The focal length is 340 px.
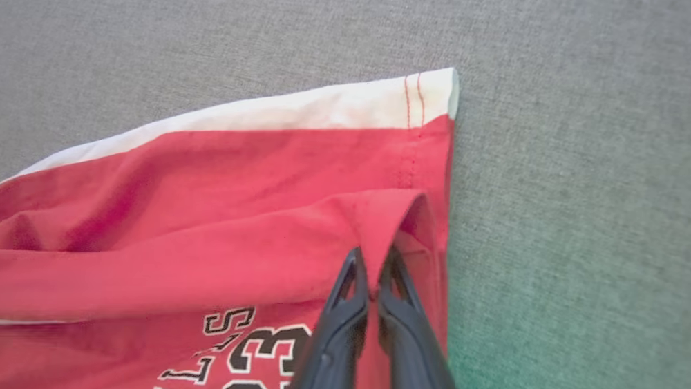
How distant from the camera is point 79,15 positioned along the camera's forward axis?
269 millimetres

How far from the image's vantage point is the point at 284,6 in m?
0.20

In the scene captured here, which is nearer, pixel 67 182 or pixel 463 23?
pixel 463 23

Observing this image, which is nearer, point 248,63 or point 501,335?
point 501,335

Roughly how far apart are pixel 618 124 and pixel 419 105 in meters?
0.08

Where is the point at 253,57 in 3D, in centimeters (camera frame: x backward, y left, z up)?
(-19.5, 5.1, 7.7)

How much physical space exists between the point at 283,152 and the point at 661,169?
15.6 cm

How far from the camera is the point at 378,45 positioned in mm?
169

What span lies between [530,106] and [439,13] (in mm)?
64

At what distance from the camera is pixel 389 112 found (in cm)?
15.4

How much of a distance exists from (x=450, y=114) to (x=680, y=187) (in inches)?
3.53

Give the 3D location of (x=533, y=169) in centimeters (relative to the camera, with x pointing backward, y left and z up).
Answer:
(-13.4, -7.6, 1.0)

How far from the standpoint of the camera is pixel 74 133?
240 mm

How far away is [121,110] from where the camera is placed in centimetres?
22.6

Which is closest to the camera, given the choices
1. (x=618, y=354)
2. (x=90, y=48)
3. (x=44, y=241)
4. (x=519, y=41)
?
(x=618, y=354)

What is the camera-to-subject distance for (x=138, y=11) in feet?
0.79

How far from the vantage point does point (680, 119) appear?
0.12 metres
